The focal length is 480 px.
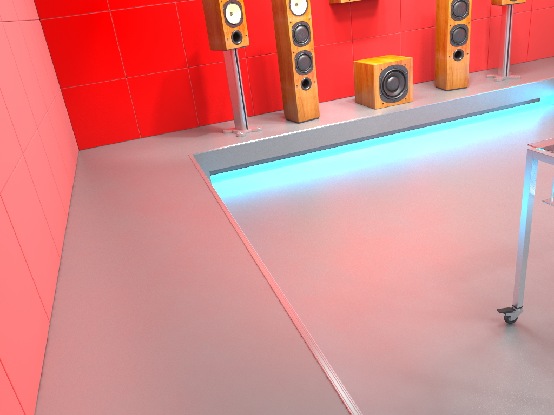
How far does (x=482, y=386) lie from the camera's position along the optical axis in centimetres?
153

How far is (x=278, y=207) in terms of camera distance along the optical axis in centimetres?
300

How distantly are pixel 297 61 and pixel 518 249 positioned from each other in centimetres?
245

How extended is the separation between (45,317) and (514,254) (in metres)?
1.97

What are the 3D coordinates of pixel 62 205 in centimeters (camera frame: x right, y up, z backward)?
(-113, 1, -253)

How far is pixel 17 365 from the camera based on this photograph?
1.28 meters

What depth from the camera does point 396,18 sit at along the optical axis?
4.39m

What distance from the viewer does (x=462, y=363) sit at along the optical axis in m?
1.63

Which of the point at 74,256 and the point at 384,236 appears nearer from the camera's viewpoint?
the point at 74,256

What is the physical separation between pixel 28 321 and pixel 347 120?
9.19ft

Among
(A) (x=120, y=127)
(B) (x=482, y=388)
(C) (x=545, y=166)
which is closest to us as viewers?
(B) (x=482, y=388)

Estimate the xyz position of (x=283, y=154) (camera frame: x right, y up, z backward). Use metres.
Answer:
(0.05, 0.40, -3.63)

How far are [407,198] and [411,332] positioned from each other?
4.09 feet

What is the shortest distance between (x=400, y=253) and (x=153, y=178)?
160 centimetres

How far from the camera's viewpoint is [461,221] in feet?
8.35

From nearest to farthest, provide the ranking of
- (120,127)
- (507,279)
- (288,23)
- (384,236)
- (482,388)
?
(482,388)
(507,279)
(384,236)
(288,23)
(120,127)

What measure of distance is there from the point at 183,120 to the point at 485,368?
317 centimetres

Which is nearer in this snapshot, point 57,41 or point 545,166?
point 545,166

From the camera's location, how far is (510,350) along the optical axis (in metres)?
1.66

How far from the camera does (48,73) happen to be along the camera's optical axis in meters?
3.25

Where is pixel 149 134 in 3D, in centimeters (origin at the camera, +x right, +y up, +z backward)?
(-108, 62, -404)

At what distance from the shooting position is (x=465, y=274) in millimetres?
2100
